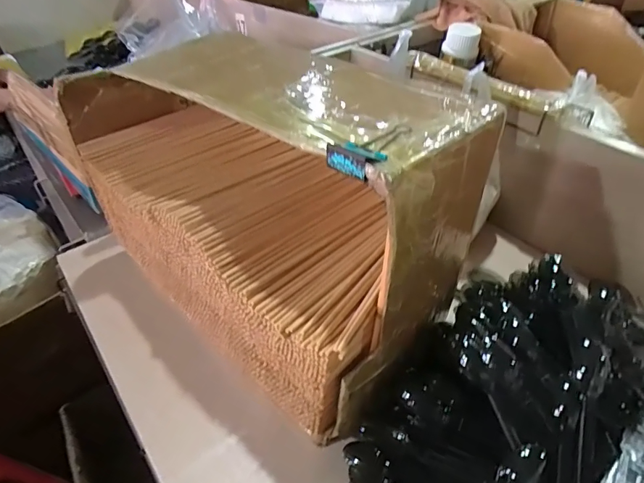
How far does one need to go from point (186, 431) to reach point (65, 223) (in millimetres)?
505

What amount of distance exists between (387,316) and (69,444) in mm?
780

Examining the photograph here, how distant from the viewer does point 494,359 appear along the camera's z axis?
435 millimetres

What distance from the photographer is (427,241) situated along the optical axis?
37.6cm

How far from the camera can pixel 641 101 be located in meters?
0.689

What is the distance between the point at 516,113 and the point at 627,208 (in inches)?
7.66

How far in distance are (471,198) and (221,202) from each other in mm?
277

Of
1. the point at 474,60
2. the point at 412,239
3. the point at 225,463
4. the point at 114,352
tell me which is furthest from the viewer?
the point at 474,60

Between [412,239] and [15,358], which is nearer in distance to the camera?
[412,239]

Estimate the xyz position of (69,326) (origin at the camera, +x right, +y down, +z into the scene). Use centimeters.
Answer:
(-49.0, 16.5, 82.0)

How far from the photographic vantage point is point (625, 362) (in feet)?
1.426

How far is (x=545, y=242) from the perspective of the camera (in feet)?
2.182

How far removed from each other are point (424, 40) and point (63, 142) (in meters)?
0.761

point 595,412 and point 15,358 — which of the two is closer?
point 595,412

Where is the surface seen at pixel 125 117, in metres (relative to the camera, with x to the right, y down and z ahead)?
(-0.287, -0.181, 0.619)

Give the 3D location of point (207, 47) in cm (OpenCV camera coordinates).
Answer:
(-15.3, -25.8, 56.1)

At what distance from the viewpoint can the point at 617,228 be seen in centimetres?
56.9

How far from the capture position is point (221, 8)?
1239 millimetres

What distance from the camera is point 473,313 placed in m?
0.494

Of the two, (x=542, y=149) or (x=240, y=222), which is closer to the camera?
(x=240, y=222)

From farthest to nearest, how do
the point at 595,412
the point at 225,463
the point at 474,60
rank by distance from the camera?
the point at 474,60 → the point at 225,463 → the point at 595,412

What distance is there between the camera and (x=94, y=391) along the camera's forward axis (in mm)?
836

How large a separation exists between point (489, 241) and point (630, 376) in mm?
305
